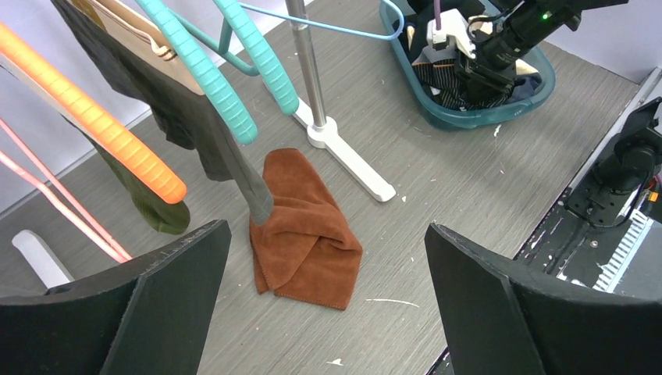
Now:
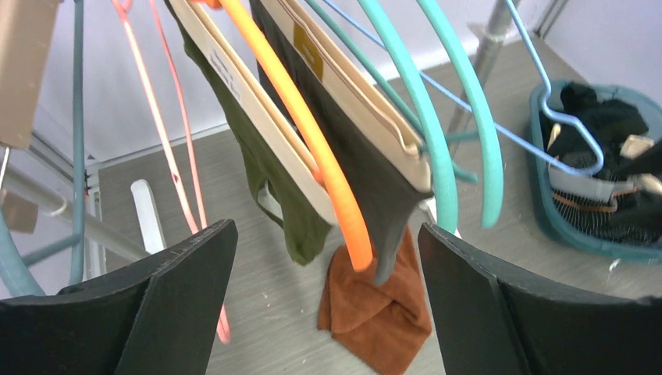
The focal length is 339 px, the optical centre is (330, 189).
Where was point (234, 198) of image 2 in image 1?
[135, 210]
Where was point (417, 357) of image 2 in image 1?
[358, 278]
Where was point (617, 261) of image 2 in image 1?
[499, 127]
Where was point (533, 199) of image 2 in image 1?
[415, 101]
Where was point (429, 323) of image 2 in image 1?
[358, 244]
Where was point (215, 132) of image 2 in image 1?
[91, 155]
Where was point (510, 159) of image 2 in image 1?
[385, 74]
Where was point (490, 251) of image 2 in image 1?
[393, 160]
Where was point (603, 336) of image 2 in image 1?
on the gripper
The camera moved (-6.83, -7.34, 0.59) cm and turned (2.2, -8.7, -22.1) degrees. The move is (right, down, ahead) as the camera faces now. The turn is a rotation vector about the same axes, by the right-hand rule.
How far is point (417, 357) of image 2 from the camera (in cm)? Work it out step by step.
Match in image 1: (358, 278)
Lens distortion: small
With the camera's turn undone = (358, 278) rotated by (-2.2, 8.7, 22.1) degrees = (371, 307)
Disparity in y = 307 - 357 = -50 px
Pixels from centre = 307 - 189 = 118 px
Depth = (focal length * move down - pixels from centre * move ahead) / disparity = (339 * (-7.34) - 118 * 0.59) / (-50) = (-2488.26 - 69.62) / (-50) = -2557.88 / (-50) = 51.2 cm
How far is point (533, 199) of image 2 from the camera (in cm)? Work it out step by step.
Match in image 1: (415, 101)
Lens distortion: small
With the camera's turn undone = (415, 101) rotated by (-2.2, 8.7, 22.1) degrees = (497, 160)
Disparity in y = 160 - 199 = -39 px
Pixels from centre = 160 - 189 = -29 px
Depth = (focal length * move down - pixels from centre * move ahead) / disparity = (339 * (-7.34) - (-29) * 0.59) / (-39) = (-2488.26 - (-17.11)) / (-39) = -2471.15 / (-39) = 63.4 cm
